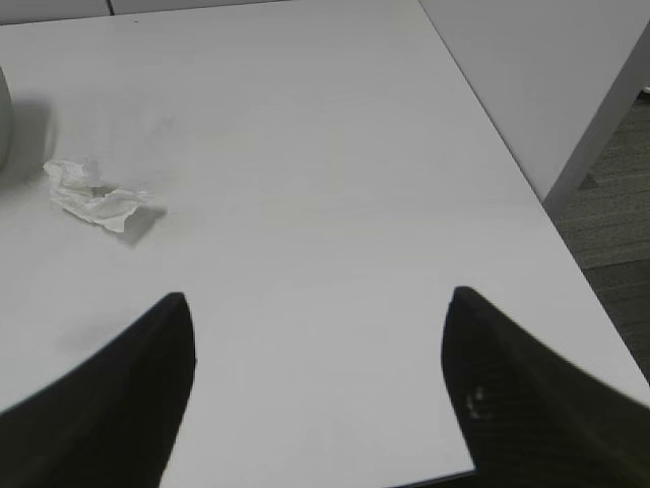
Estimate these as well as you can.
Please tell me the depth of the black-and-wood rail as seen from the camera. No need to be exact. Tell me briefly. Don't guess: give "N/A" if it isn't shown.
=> N/A
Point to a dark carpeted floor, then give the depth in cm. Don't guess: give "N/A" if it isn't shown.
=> (620,255), 132 cm
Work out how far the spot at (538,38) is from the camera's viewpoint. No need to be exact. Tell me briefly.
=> Looking through the camera, the spot at (538,38) is about 43 cm away.
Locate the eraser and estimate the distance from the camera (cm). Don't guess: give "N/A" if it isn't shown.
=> N/A
